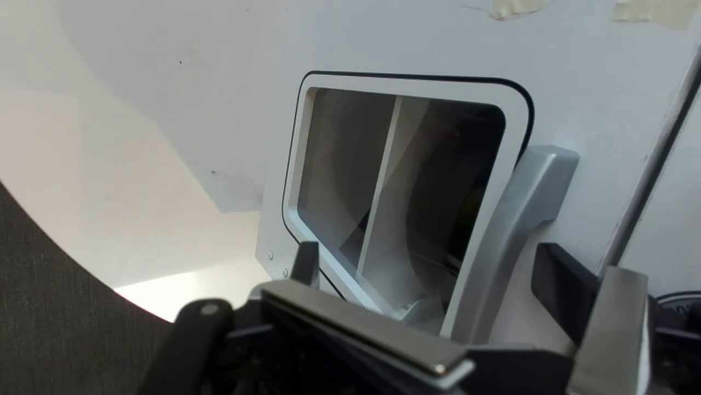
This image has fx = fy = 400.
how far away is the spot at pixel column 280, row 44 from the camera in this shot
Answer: 40.5 centimeters
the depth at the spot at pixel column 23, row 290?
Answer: 109.4 centimeters
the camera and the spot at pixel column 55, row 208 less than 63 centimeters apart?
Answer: yes
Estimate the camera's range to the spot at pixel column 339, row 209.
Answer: 37.9 centimeters
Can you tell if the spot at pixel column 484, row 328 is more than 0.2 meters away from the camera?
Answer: no
